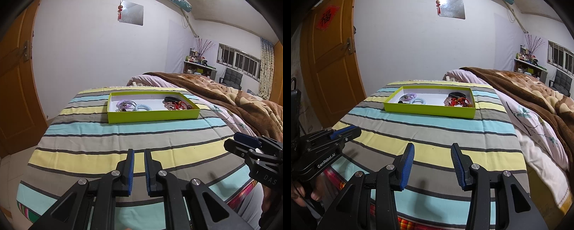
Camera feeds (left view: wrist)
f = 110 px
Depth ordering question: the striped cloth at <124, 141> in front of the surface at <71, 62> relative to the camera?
yes

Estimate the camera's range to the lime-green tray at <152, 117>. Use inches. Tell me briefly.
The range from the camera to the lime-green tray at <152, 117> is 11.4 inches.

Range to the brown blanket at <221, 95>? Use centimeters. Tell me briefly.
The estimated depth of the brown blanket at <221, 95> from the camera is 65.0 centimeters.

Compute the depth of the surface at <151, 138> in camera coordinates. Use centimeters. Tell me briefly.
The range from the camera to the surface at <151, 138> is 24.3 centimeters.

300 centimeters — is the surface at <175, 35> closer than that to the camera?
yes

